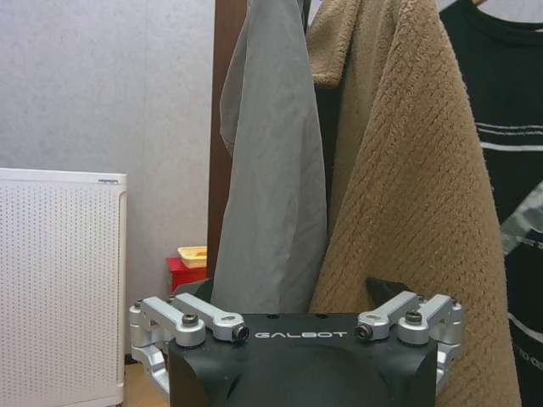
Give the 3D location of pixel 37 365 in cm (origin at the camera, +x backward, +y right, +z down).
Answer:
(-127.5, -90.1, 60.1)

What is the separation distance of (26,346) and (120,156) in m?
0.909

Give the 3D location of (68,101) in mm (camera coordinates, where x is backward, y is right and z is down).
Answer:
(-1563, -962, -506)

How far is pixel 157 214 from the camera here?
179.3 centimetres

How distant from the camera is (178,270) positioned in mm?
1667

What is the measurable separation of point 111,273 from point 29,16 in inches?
46.99

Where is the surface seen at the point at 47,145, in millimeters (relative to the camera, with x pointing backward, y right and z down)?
(-1548, -1051, -295)

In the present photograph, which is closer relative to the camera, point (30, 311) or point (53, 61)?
point (30, 311)

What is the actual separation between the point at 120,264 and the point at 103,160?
1.940ft

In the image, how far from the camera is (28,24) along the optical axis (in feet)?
4.819

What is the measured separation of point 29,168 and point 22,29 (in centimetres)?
60.8

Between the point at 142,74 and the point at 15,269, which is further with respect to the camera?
the point at 142,74

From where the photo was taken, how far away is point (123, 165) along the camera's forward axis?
169.5 cm

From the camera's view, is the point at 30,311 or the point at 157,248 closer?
the point at 30,311

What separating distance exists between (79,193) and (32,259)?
0.959 feet

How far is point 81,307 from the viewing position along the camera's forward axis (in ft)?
4.325

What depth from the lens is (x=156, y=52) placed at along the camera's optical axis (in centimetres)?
169.9

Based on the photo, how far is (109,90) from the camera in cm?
162.8

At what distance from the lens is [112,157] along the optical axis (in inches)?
65.74

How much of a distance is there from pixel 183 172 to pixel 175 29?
0.742 meters

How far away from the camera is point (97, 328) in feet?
4.431
